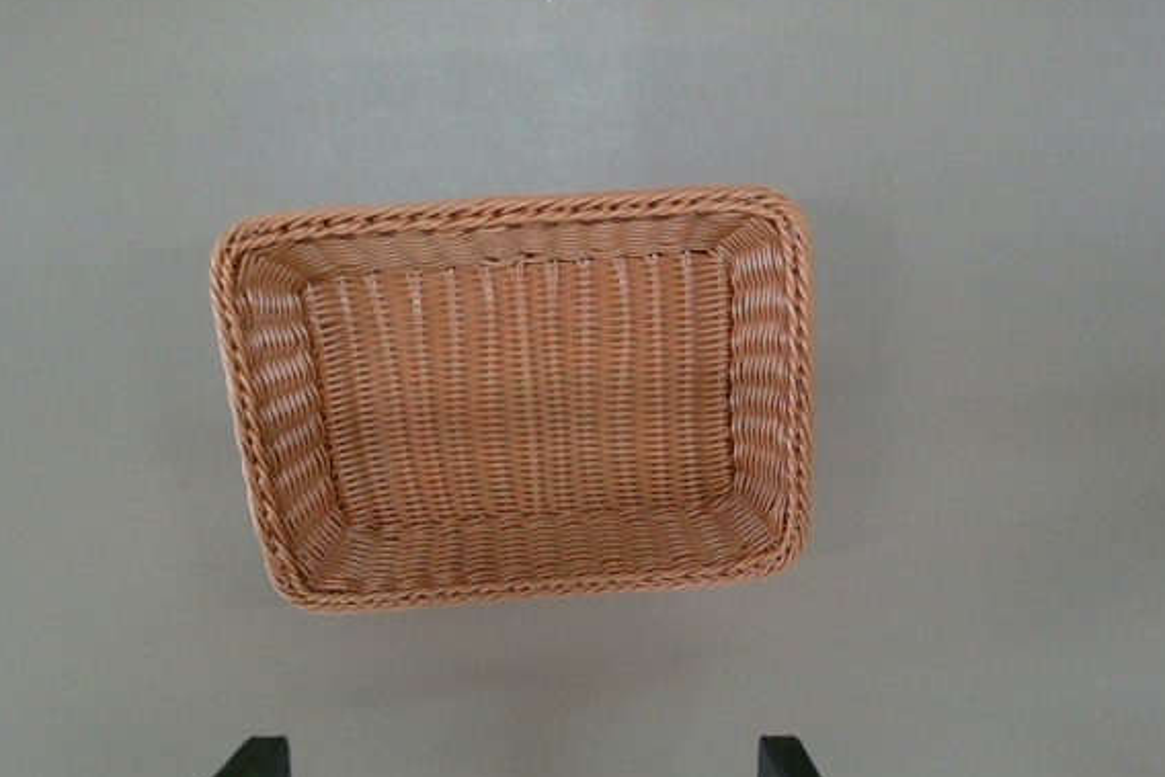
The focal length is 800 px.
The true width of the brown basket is 23.8 cm.
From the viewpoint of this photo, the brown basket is 52.7 cm away.
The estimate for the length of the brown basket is 34.1 cm.
